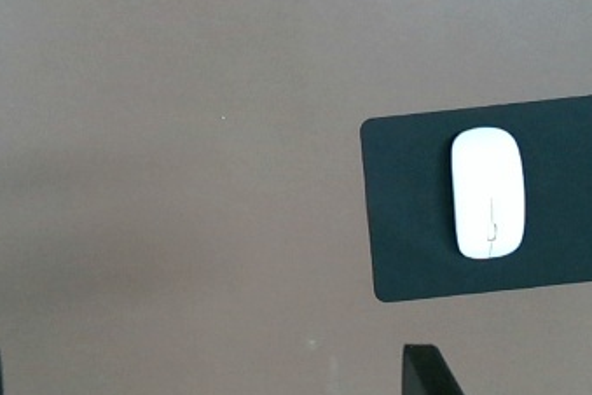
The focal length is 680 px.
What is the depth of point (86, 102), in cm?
57.1
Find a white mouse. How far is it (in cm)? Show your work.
Position in the image: (489, 191)
Edge pixels: (484, 127), (493, 258)
Apparent span = √((493 - 484)² + (258 - 127)²) = 131 px
Physical span ≈ 11.3 cm
Depth = focal length × physical span / apparent span = 680 × 11.3 / 131 = 58.7 cm
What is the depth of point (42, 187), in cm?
57.9
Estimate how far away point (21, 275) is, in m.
0.588
